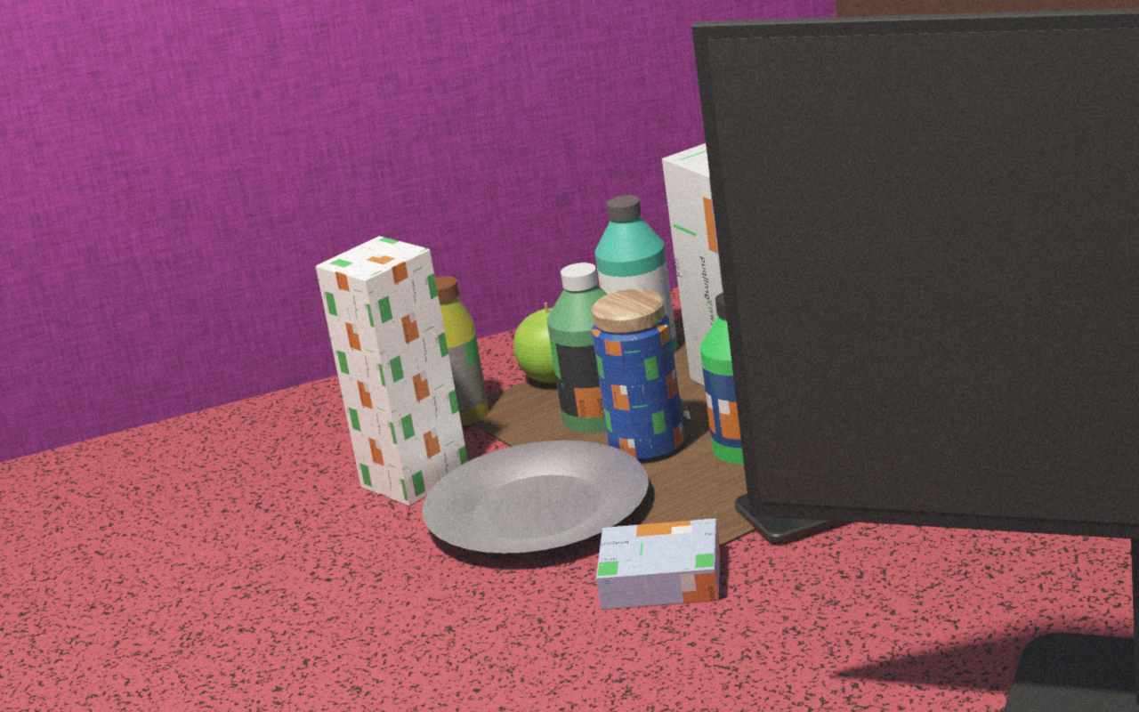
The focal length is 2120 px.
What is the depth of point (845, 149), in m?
1.259
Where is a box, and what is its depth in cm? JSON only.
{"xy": [392, 367], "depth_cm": 173.0}
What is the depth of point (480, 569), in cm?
166.4
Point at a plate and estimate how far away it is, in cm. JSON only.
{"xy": [535, 496], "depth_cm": 174.7}
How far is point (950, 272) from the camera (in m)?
1.270
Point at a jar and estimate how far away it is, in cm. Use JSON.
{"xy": [637, 374], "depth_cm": 174.4}
